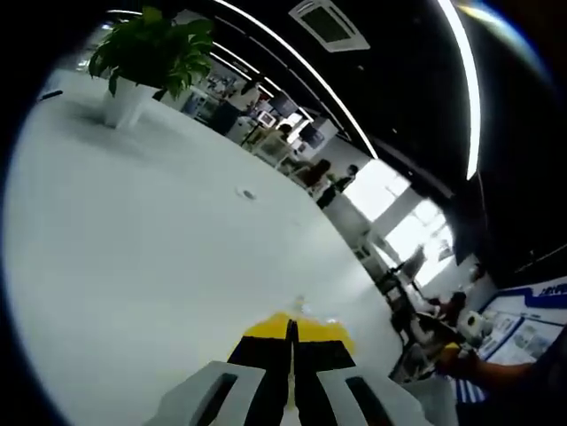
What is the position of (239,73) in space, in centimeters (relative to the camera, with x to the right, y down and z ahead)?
(-192.8, -566.4, 480.2)

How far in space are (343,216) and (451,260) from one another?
11.617 feet

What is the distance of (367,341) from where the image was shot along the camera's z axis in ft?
1.29

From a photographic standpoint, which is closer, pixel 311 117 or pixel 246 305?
pixel 246 305

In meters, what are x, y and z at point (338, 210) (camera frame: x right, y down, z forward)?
(0.409, -0.168, 1.627)

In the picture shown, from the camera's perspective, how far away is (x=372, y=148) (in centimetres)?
482.4

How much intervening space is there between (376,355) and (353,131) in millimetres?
6293

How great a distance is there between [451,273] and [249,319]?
4614 mm

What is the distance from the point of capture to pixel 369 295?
670mm

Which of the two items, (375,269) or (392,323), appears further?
(375,269)

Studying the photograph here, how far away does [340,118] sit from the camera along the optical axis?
507.4 cm

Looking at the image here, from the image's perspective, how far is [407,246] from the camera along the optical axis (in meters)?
4.05

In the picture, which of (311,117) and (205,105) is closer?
(205,105)

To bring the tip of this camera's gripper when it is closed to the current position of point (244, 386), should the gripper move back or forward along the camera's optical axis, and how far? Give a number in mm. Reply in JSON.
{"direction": "back", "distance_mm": 77}

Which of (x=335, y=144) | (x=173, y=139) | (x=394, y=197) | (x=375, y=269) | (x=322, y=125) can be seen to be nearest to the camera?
(x=173, y=139)

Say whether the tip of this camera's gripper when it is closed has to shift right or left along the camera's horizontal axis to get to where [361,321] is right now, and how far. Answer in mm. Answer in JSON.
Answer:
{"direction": "right", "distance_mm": 193}

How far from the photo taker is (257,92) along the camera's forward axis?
2.17m

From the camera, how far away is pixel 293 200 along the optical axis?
0.90 meters

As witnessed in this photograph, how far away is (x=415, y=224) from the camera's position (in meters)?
4.09

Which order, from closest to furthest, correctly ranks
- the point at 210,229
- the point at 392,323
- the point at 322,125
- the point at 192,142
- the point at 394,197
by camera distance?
the point at 210,229 → the point at 192,142 → the point at 392,323 → the point at 394,197 → the point at 322,125

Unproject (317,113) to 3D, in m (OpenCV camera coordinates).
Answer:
(0.932, -4.376, 6.022)

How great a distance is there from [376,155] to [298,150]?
9.564 ft

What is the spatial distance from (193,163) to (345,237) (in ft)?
4.80

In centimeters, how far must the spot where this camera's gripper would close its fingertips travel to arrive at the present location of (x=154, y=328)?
14.2

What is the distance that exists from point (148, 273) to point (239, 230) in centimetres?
22.6

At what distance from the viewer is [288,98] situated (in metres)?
2.79

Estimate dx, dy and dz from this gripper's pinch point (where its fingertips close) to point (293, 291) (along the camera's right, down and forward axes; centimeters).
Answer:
(0.4, 7.1, 23.0)
